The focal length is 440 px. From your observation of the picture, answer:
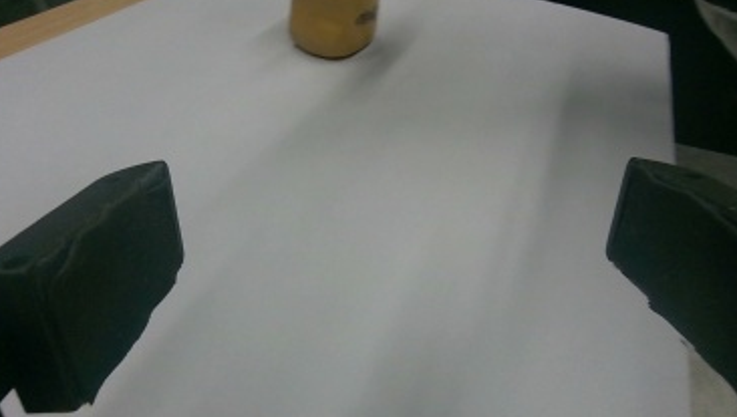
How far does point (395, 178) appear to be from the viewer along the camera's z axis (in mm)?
286

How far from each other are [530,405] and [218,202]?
0.637 feet

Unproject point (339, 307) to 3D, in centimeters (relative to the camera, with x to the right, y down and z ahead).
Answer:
(-1.4, 4.8, 21.7)

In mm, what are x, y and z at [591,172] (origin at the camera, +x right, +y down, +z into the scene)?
(157, -26, 308)

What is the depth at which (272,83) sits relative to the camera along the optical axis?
0.36m

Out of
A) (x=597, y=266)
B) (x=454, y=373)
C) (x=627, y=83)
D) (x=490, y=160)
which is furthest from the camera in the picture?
(x=627, y=83)

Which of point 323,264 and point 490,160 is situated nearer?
point 323,264

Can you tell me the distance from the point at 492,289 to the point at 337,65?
24.7cm

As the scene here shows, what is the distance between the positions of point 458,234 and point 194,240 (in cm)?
14.8

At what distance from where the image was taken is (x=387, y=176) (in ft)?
0.94

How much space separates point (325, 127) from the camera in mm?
319

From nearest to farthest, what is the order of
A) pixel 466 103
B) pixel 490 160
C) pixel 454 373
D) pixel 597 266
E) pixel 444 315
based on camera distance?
pixel 454 373
pixel 444 315
pixel 597 266
pixel 490 160
pixel 466 103

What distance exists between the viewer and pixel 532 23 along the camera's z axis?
0.49m

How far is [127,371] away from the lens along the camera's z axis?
7.32 inches

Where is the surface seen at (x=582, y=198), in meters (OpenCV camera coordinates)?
(0.141, -0.007, 0.288)

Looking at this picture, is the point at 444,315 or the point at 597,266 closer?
the point at 444,315

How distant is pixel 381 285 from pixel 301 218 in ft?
0.21

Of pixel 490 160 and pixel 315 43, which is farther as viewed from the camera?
pixel 315 43

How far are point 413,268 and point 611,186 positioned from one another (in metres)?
0.16

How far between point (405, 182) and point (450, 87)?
0.13 m

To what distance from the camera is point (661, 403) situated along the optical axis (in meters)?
0.20

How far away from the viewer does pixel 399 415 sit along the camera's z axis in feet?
0.60

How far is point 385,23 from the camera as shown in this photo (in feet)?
1.49
